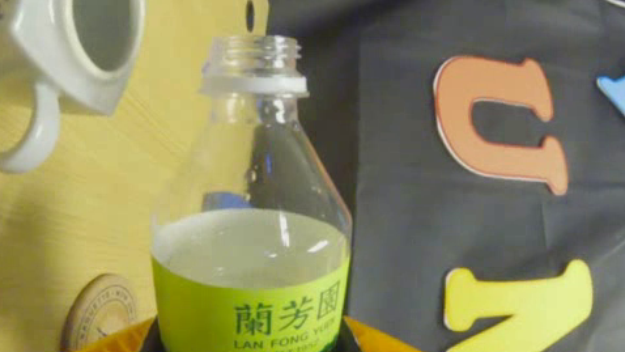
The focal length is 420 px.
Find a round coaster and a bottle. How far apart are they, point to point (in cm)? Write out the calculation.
Round coaster: at (105, 305), depth ≈ 27.2 cm
Bottle: at (250, 224), depth ≈ 10.5 cm
Difference in the image plane ≈ 15.7 cm
Depth difference = 27.2 - 10.5 = 16.7 cm
Distance = √(difference in the image plane² + depth difference²) = √(15.7² + 16.7²) = 22.9 cm
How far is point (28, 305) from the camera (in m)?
0.199
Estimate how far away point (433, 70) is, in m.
0.809
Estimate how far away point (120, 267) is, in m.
0.308
